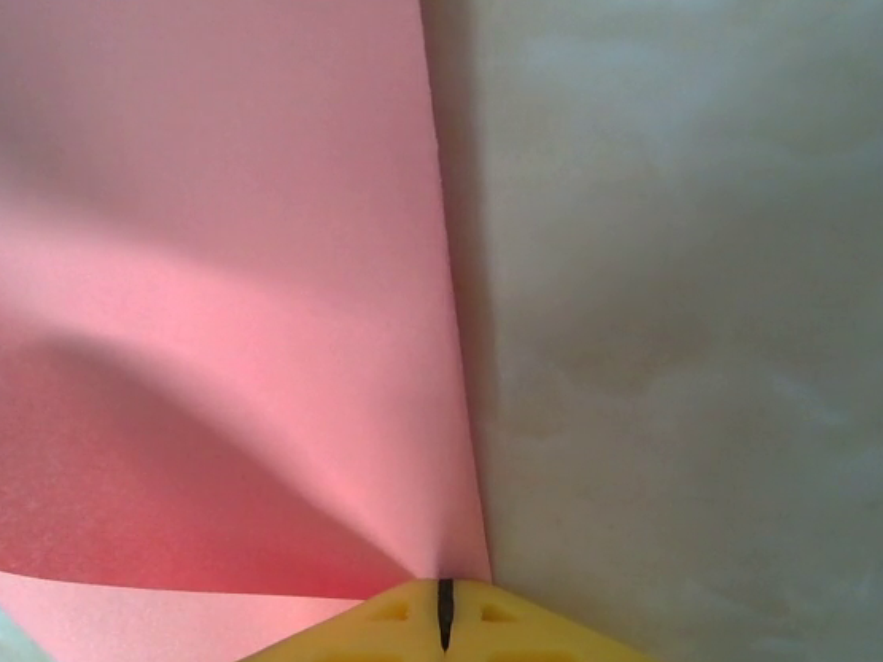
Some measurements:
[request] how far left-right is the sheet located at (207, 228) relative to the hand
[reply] Best guess: 3.3 cm to the left.
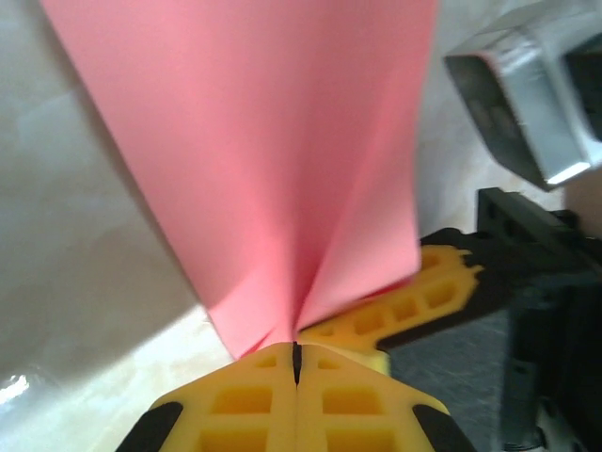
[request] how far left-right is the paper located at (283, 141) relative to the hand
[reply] Best guess: 0.4 cm to the left.
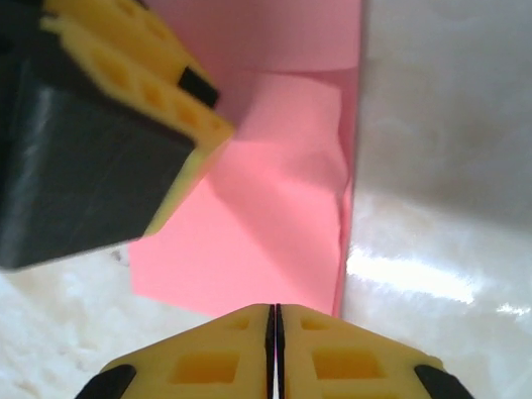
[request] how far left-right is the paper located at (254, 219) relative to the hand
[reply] Best guess: 0.7 cm to the left.
